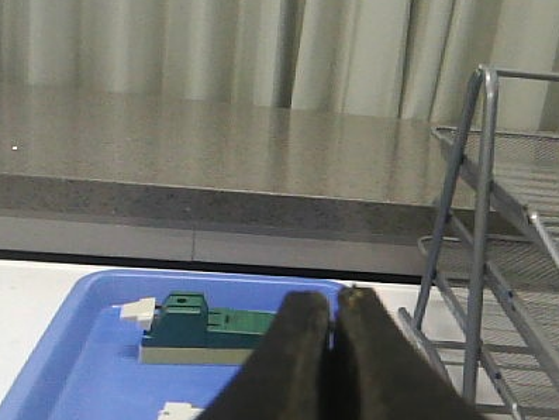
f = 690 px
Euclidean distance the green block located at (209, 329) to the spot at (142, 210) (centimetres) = 22
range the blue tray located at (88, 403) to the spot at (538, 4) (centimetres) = 115
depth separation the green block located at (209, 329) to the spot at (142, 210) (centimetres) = 18
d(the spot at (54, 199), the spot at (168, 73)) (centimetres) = 67
